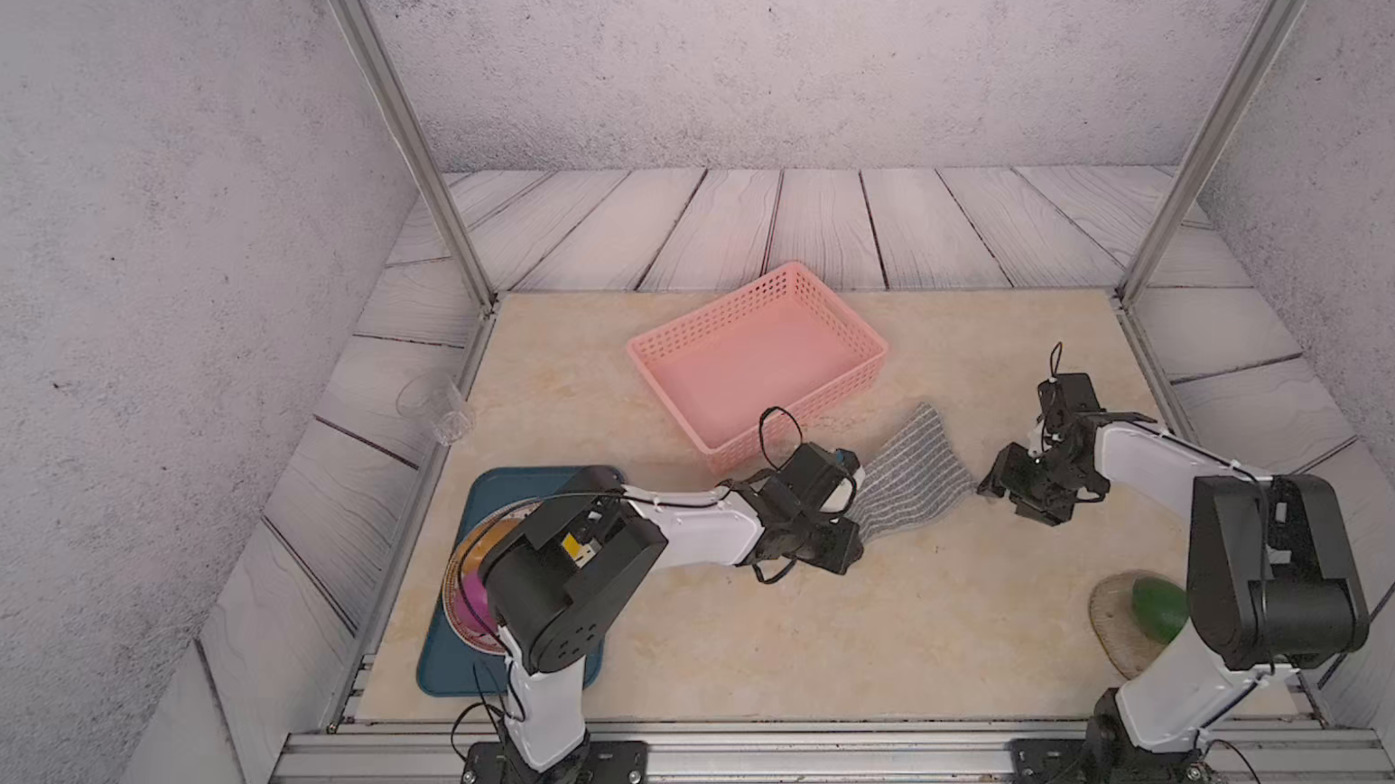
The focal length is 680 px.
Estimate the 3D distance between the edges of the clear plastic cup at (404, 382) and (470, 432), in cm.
11.9
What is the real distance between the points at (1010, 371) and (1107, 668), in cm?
46.6
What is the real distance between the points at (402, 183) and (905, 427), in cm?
83.2
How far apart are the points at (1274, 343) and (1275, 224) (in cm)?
16.1
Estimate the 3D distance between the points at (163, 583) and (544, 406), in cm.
52.9
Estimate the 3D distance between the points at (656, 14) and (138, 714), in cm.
91.2
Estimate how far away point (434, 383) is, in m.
1.023
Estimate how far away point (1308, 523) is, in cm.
48.9
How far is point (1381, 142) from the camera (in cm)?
75.7
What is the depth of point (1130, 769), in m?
0.654
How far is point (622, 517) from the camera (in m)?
0.535
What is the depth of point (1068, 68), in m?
0.956
